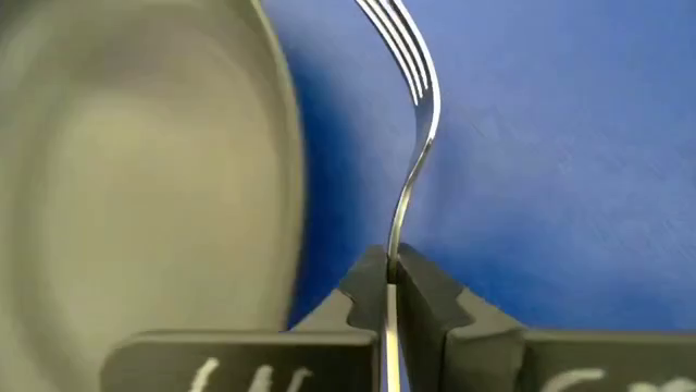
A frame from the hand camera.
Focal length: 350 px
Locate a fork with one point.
(435,107)
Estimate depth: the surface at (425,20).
Depth: 13.7 centimetres.
